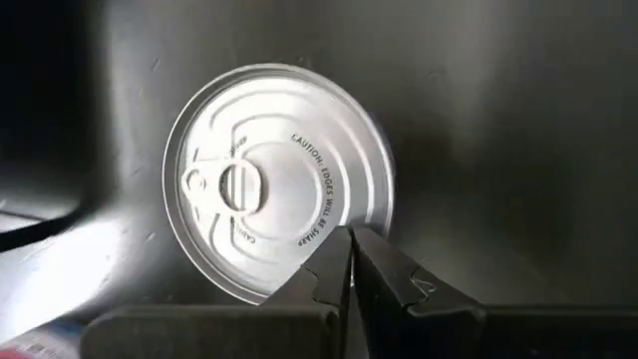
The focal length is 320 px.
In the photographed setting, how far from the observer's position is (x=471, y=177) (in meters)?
0.126

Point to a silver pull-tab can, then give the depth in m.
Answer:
(277,195), 0.129 m

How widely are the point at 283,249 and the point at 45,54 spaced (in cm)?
16.5

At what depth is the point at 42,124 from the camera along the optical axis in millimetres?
177

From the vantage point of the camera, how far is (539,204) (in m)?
0.122

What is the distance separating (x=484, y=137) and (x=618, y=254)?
65 millimetres

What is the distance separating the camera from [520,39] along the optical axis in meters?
0.114

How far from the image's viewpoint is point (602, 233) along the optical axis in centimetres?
11.8

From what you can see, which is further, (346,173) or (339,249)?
(346,173)

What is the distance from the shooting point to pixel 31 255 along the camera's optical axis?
198 mm

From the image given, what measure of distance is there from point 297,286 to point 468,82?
10.1 centimetres

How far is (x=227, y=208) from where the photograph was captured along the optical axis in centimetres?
13.5

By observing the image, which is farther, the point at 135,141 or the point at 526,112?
the point at 135,141

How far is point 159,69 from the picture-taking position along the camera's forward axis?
15.3 cm

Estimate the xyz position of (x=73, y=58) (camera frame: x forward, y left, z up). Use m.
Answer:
(0.164, 0.128, 0.064)

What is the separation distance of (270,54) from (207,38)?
3.1 cm

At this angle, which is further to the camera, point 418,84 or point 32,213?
point 32,213

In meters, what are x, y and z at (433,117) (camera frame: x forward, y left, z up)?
(0.126, -0.043, 0.025)
